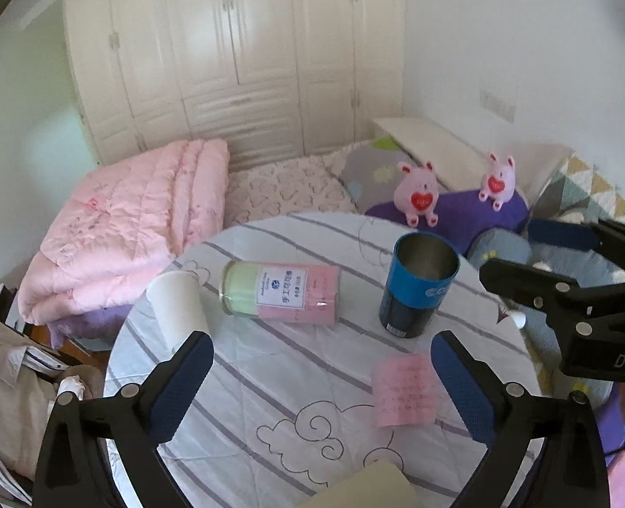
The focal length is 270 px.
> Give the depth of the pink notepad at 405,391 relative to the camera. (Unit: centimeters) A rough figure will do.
20
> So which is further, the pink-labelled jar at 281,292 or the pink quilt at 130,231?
pink quilt
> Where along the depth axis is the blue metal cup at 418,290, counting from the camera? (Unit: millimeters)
223
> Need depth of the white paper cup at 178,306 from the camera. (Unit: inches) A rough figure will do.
11
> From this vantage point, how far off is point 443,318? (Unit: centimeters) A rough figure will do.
30
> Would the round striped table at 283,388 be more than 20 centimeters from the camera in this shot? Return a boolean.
true
